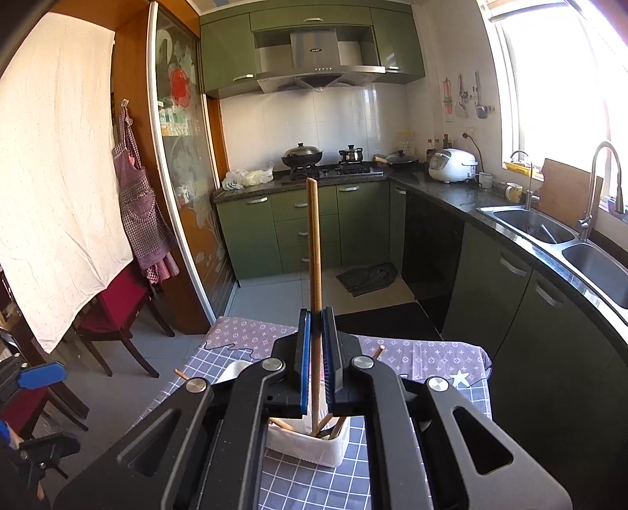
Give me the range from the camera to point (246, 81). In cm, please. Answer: The depth is 136.5 cm.
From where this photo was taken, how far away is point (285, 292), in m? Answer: I'd estimate 1.886 m.
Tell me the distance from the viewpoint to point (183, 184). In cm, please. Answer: 120.7 cm from the camera.
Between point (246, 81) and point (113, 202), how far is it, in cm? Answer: Around 122.9 cm.
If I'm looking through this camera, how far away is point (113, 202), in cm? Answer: Somewhere near 89.9 cm.
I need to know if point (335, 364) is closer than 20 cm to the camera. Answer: yes
